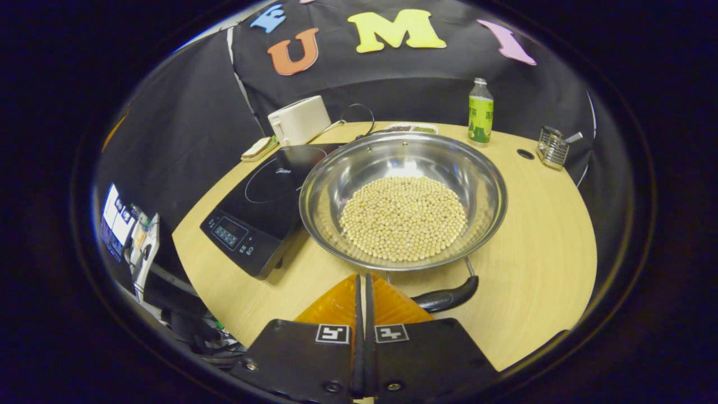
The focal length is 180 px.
dist the steel pot at 353,168 to the sandwich plate at 258,148 (centimetres): 47.0
the sandwich plate at 258,148 camera depth (centimetres): 55.5
closer to viewer the green-labelled bottle at 481,111 vs the spot at 435,251: spot at 435,251
